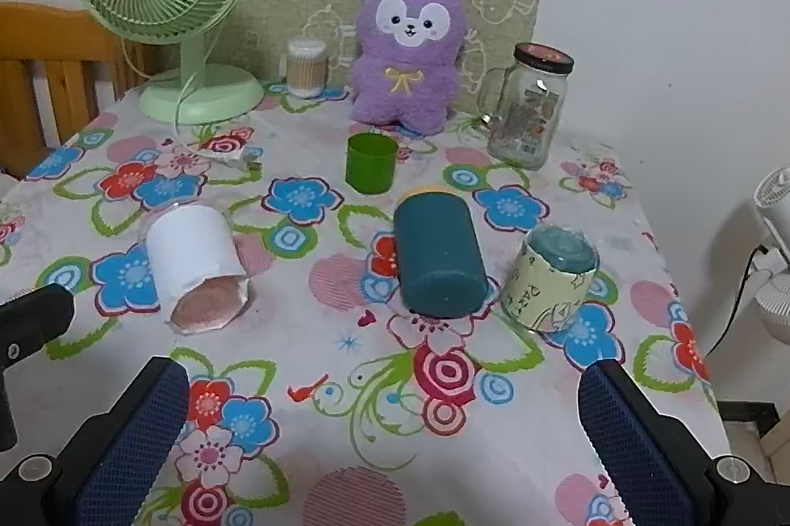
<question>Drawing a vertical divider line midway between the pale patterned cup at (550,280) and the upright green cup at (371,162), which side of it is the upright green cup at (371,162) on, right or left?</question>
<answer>left</answer>
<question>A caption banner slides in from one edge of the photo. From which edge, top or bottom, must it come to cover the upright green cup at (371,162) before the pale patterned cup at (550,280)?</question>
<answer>top</answer>
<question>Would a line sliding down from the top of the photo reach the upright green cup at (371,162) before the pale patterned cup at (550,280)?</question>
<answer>yes</answer>
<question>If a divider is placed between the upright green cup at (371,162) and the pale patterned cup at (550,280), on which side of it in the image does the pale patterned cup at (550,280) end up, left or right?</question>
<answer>right</answer>
